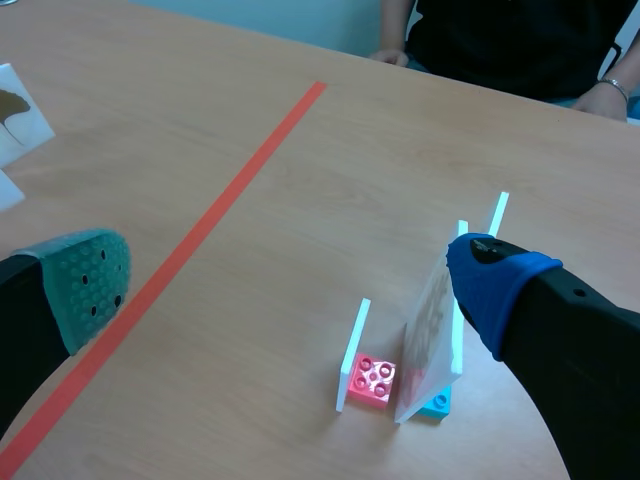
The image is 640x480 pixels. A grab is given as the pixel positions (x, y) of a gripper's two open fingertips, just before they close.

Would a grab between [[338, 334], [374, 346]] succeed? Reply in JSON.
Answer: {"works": true}

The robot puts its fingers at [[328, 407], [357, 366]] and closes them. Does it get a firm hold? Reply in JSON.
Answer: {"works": false, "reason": "finger_hits_object"}

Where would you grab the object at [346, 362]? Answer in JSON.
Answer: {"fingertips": [[336, 337], [374, 348]]}

